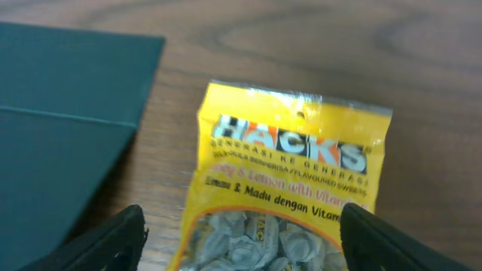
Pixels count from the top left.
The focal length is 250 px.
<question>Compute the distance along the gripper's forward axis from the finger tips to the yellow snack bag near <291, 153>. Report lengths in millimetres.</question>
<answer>That'd be 47 millimetres.</answer>
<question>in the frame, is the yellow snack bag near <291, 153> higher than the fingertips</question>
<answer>Yes.</answer>
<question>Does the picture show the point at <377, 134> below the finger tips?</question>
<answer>No.</answer>
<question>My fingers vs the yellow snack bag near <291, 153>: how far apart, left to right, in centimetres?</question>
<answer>Roughly 2.9 centimetres to the right for the yellow snack bag near <291, 153>.</answer>
